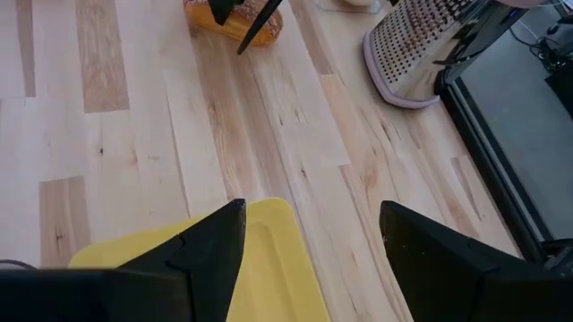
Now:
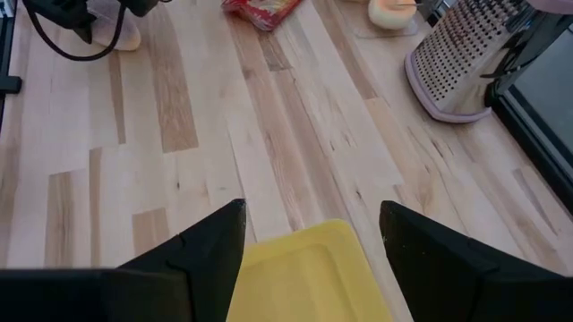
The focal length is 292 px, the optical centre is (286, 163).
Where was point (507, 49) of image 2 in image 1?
[457, 40]
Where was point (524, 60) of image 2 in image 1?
[472, 51]
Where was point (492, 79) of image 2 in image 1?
[444, 66]
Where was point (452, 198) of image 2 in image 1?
[394, 181]
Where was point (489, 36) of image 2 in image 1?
[445, 21]
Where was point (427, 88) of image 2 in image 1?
[382, 70]
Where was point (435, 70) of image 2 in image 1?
[391, 51]
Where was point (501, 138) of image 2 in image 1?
[445, 126]
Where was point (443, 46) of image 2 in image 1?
[401, 27]
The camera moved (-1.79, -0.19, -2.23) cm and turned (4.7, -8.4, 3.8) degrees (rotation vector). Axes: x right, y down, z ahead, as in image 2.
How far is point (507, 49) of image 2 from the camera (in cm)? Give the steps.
Same point in image 1: (457, 40)
Lens distortion: small
Corrected for the turn = (457, 40) rotated by (-4.7, 8.4, -3.8) degrees = (504, 43)
Shift in y = 43 - 49 = -6 px, too small to triangulate
Depth by eye ≈ 35.7 cm
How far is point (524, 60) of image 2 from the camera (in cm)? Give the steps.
Same point in image 1: (472, 51)
Lens distortion: small
Corrected for the turn = (472, 51) rotated by (-4.7, 8.4, -3.8) degrees = (523, 53)
Shift in y = 53 - 60 = -7 px, too small to triangulate
Depth by eye ≈ 37.3 cm
